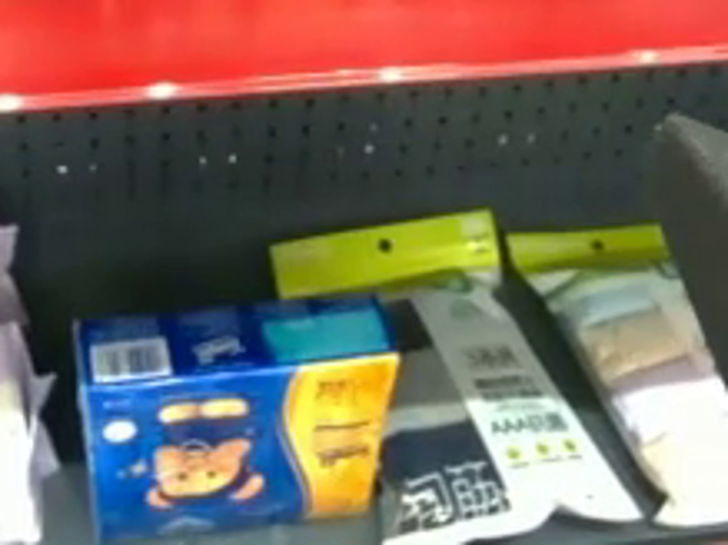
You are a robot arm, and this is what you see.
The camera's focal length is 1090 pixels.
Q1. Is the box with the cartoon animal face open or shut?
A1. Shut

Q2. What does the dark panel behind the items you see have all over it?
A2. It is dotted with rows of small holes.

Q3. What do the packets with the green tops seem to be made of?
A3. Thin, shiny plastic

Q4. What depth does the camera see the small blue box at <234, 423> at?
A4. 22 inches.

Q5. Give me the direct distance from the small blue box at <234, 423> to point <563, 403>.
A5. 9 inches.

